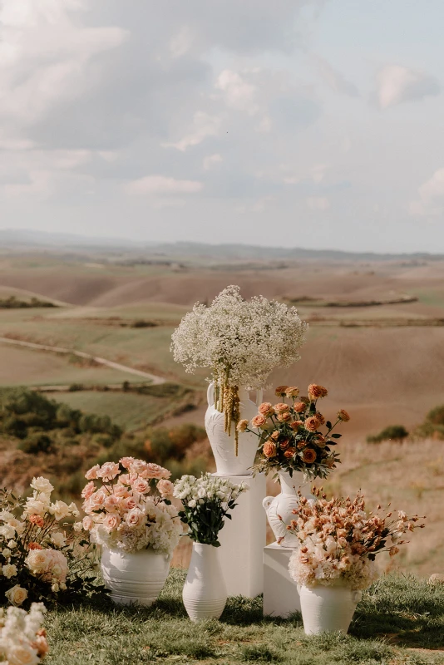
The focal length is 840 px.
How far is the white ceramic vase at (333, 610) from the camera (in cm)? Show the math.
Endpoints: (298, 595), (362, 595)
Actual size ≈ 34.5 cm
Apparent size = 362 - 298 = 64 px
Depth = focal length × actual size / apparent size = 840 × 34.5 / 64 = 452.8 cm
